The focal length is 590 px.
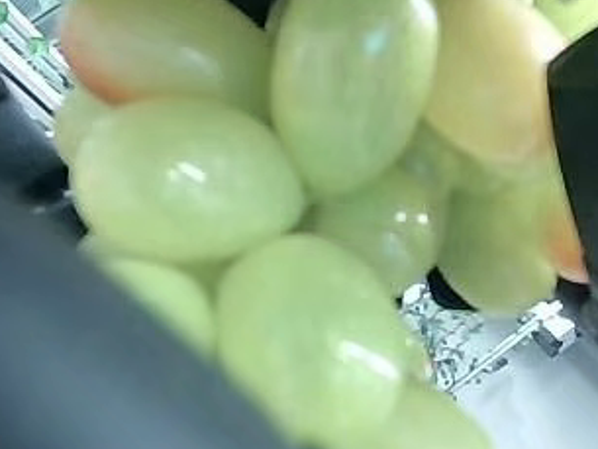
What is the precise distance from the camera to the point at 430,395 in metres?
0.08

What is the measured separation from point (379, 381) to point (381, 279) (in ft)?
0.05

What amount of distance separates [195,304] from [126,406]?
18 mm

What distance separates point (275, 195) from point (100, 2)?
3.4cm

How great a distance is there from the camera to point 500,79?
0.236 ft

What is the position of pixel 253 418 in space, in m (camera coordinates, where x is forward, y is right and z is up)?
(0.069, -0.005, -0.022)

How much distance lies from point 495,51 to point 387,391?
43 millimetres

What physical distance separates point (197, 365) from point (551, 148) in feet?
0.17

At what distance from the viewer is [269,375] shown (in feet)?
0.23

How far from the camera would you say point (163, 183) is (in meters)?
0.08

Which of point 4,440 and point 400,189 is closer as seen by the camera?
point 4,440

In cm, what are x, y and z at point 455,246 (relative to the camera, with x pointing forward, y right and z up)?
(9.2, 2.5, -0.3)

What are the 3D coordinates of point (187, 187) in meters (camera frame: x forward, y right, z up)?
(0.077, -0.014, 0.005)

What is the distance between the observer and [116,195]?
77 millimetres

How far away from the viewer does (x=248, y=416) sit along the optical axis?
0.07 meters

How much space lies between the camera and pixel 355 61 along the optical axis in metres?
0.07

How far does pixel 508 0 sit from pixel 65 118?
64 millimetres

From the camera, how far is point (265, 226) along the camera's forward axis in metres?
0.08

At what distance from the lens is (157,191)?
0.08m
